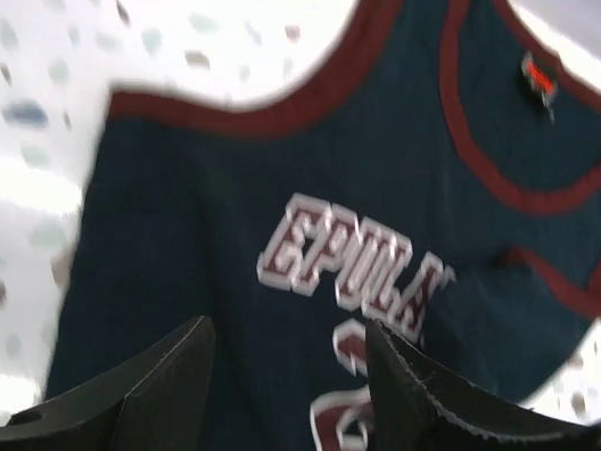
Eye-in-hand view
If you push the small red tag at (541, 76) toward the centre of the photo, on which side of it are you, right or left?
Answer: right
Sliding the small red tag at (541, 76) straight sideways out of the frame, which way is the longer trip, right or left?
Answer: left
